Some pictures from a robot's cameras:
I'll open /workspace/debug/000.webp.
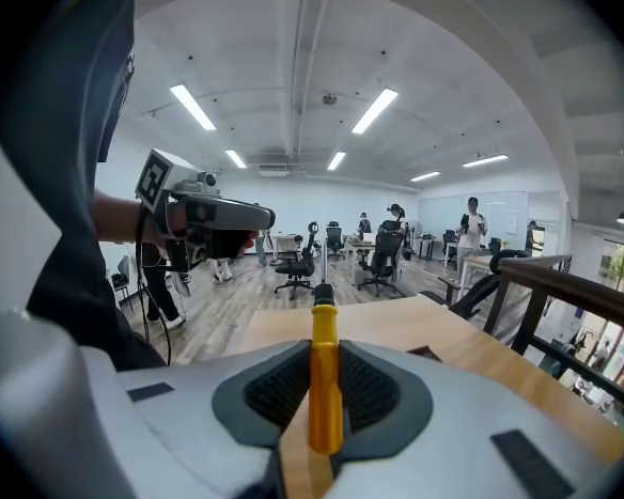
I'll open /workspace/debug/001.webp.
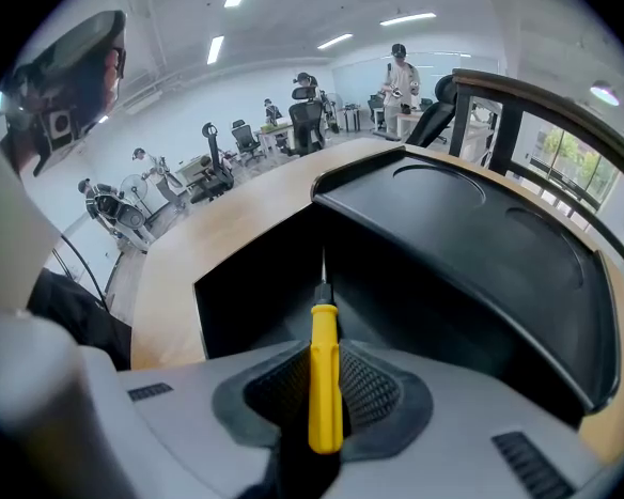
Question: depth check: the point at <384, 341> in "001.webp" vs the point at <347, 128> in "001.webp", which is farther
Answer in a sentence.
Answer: From the camera's viewpoint, the farther of the point at <384, 341> in "001.webp" and the point at <347, 128> in "001.webp" is the point at <347, 128> in "001.webp".

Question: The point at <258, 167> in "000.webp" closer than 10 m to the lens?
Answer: yes

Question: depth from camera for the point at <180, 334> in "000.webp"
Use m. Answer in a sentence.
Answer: The estimated depth of the point at <180, 334> in "000.webp" from the camera is 1.40 m.

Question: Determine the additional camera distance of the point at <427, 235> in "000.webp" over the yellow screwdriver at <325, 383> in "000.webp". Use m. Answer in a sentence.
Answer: The depth gap between the yellow screwdriver at <325, 383> in "000.webp" and the farther point at <427, 235> in "000.webp" is 4.84 m.

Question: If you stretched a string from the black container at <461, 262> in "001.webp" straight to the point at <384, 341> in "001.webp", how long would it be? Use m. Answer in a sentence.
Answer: The real-world distance between the black container at <461, 262> in "001.webp" and the point at <384, 341> in "001.webp" is approximately 0.08 m.

